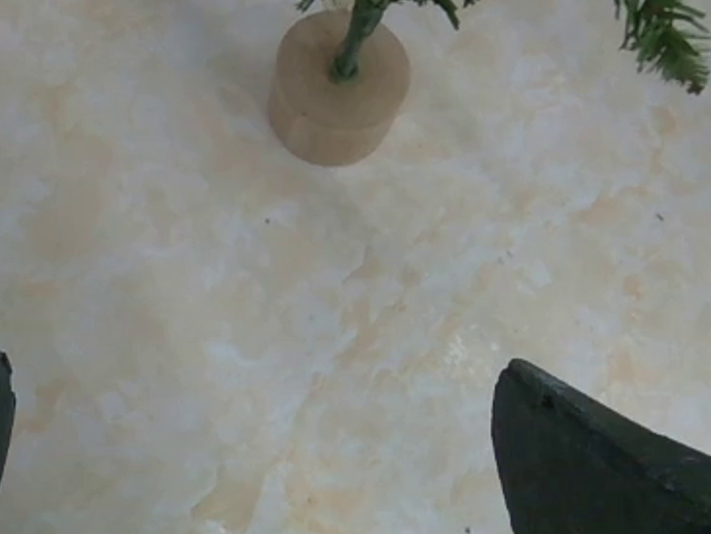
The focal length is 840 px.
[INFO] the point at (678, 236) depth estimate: 52.7 cm
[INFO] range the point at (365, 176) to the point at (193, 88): 11.4 cm
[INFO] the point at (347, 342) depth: 47.0 cm
